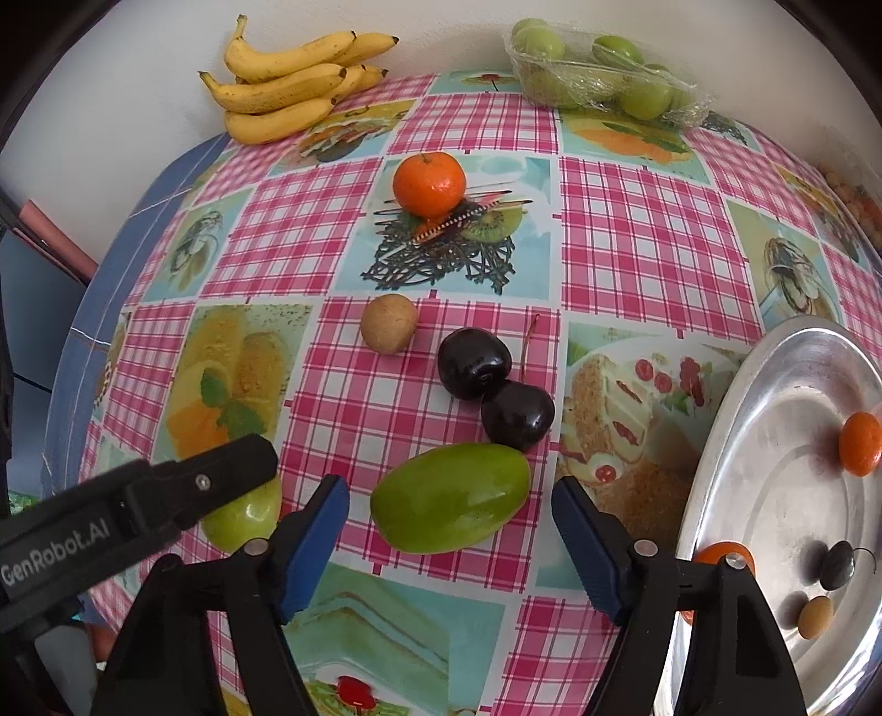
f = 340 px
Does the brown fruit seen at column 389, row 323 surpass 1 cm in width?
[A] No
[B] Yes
B
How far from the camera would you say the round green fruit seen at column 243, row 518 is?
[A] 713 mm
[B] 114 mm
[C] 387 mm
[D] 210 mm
B
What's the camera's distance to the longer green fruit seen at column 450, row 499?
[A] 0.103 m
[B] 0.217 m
A
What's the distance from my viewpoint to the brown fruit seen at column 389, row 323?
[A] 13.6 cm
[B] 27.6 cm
A
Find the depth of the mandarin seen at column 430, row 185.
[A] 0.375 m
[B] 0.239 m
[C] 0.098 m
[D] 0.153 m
D
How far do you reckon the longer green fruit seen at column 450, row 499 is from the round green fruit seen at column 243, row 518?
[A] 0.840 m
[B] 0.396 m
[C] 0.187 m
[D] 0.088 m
D
